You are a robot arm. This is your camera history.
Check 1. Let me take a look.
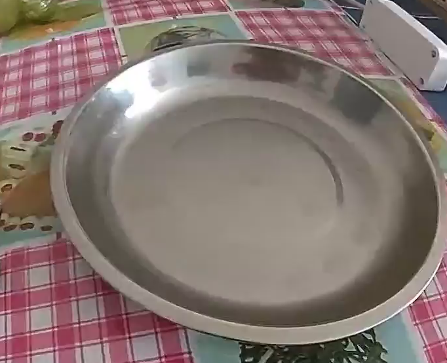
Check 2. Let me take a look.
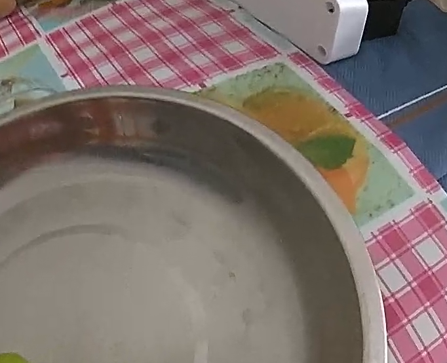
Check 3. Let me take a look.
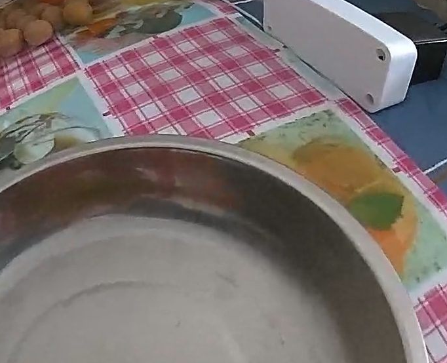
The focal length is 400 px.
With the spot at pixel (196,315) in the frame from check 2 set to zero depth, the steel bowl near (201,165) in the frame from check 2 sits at 3 centimetres.
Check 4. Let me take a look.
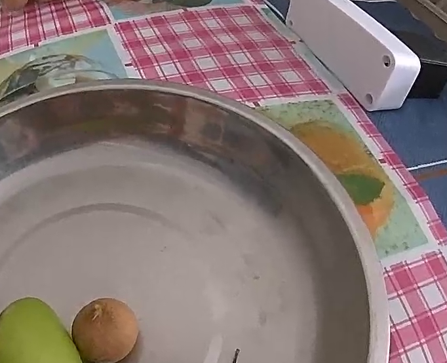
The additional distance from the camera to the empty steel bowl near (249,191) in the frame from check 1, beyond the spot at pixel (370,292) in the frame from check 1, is 5 centimetres.
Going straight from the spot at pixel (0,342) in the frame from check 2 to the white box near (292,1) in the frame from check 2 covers 26 centimetres.
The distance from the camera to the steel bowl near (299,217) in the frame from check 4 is 18 centimetres.
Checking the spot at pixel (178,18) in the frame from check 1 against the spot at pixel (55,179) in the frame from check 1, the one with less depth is the spot at pixel (55,179) in the frame from check 1.
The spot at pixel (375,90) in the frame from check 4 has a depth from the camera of 26 centimetres.
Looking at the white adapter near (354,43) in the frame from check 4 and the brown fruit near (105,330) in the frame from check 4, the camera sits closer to the brown fruit.
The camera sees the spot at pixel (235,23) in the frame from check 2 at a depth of 28 centimetres.
